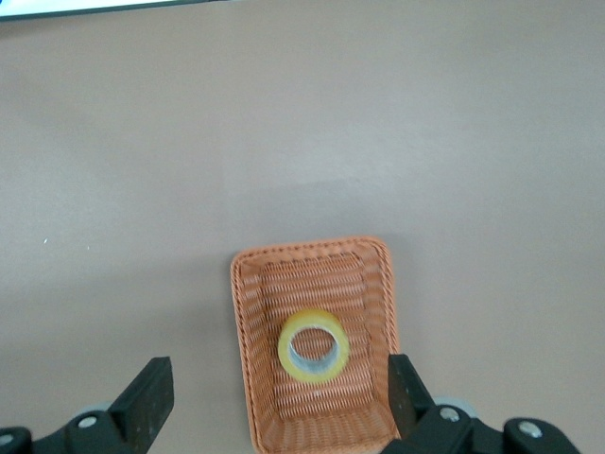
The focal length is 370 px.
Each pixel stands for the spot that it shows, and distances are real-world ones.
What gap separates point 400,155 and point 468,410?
453 millimetres

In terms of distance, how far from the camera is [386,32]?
1.925 ft

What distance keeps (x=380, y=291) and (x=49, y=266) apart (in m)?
0.553

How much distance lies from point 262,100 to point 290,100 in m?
0.046

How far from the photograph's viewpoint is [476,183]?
23.68 inches

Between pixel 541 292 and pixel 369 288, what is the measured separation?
294 millimetres

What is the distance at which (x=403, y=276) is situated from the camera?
613 millimetres

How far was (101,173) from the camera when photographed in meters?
0.604

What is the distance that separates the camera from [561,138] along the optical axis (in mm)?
595

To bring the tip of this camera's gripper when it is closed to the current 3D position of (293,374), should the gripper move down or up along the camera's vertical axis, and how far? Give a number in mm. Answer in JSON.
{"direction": "down", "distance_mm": 173}

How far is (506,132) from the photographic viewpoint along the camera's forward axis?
595 millimetres

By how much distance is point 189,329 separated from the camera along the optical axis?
24.38 inches

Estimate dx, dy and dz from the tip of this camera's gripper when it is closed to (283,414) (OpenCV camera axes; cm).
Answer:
(-2.7, 26.3, 46.6)

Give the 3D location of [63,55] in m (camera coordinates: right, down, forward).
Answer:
(-0.394, -0.283, 0.592)

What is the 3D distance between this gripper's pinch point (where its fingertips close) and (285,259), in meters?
0.438

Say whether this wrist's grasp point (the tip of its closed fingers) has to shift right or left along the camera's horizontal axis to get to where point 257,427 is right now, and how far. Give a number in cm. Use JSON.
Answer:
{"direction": "left", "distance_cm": 6.4}

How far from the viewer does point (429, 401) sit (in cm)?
11.5

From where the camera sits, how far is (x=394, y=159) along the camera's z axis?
600 millimetres

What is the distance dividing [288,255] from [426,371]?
1.019 ft

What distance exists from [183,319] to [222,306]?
0.228 feet

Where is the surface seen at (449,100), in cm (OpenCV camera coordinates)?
(23.6, -20.8, 59.3)

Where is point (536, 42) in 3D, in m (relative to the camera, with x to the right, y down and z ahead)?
(0.374, -0.301, 0.585)
